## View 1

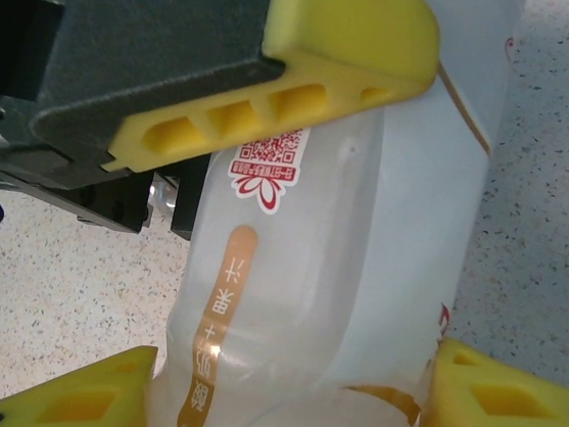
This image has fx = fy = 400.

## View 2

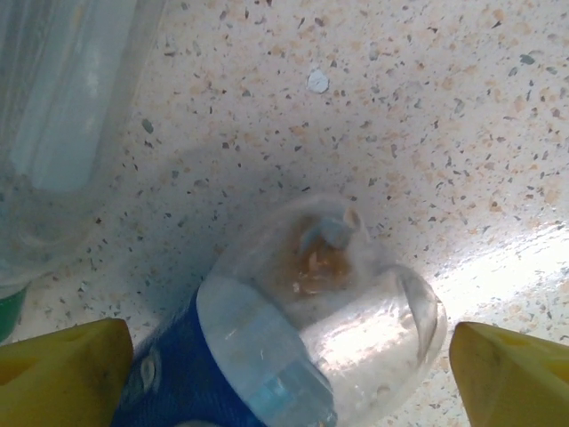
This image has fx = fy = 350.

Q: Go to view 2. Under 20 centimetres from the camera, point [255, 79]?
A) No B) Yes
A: B
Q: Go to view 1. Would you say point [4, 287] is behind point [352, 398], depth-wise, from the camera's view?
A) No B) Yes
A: B
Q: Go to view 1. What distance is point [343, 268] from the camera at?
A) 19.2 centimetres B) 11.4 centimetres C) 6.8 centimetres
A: C
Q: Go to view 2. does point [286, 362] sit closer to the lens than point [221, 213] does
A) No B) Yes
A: B
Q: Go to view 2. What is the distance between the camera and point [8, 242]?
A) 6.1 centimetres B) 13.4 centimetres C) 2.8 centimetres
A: B
